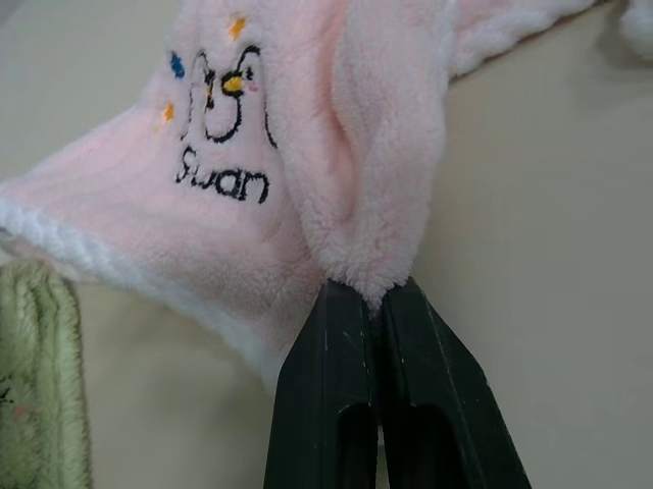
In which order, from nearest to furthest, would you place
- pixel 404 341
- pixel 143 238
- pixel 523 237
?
pixel 404 341 < pixel 523 237 < pixel 143 238

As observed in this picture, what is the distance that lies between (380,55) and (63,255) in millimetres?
120

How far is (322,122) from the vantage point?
10.1 centimetres

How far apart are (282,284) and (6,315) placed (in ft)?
0.334

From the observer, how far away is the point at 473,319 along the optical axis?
0.087m

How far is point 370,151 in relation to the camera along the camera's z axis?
0.087 meters

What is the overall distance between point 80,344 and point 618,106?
184 millimetres

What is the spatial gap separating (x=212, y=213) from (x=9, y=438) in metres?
0.088

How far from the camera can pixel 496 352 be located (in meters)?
0.086

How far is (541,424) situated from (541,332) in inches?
0.73

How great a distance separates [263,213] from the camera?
0.381 ft

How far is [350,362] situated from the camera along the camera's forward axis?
0.208 ft

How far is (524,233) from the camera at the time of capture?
3.59 inches

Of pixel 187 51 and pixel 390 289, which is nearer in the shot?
pixel 390 289

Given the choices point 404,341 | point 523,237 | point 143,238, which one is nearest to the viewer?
point 404,341

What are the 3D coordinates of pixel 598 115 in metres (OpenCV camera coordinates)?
(0.065, -0.032, 0.096)

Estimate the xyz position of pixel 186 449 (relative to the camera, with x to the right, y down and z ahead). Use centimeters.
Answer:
(-4.0, 5.9, 11.5)

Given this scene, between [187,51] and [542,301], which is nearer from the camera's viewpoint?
[542,301]

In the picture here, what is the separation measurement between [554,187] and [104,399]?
5.95 inches

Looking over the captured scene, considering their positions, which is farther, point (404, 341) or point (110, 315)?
point (110, 315)

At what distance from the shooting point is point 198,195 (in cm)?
13.3

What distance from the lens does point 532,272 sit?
89 millimetres

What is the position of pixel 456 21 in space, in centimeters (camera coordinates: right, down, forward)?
(3.5, -6.1, 10.7)
